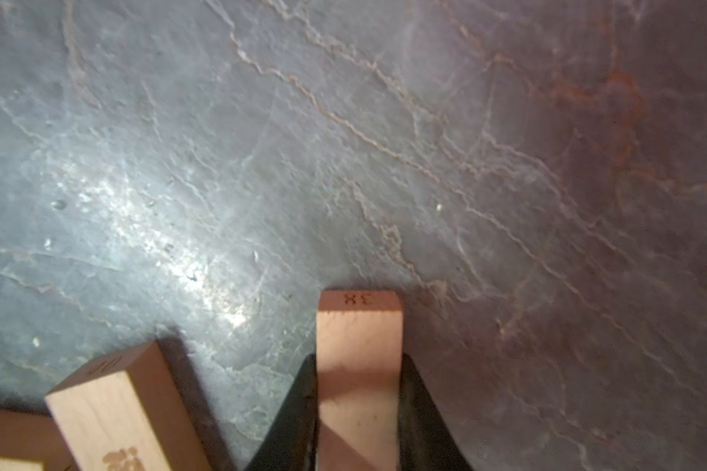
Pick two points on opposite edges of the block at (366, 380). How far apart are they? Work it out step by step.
Actual size ~ 2.3 cm
Endpoints: (318, 380), (399, 381)
Size in the image = sqrt((399 - 318)**2 + (381 - 380)**2) = 81 px
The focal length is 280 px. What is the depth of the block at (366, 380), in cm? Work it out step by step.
Depth = focal length * actual size / size in the image = 280 * 2.3 / 81 = 8.0 cm
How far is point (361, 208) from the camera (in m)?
0.089
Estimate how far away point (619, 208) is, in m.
0.093
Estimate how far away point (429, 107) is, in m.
0.086
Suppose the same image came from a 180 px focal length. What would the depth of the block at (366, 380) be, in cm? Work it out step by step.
Depth = focal length * actual size / size in the image = 180 * 2.3 / 81 = 5.1 cm
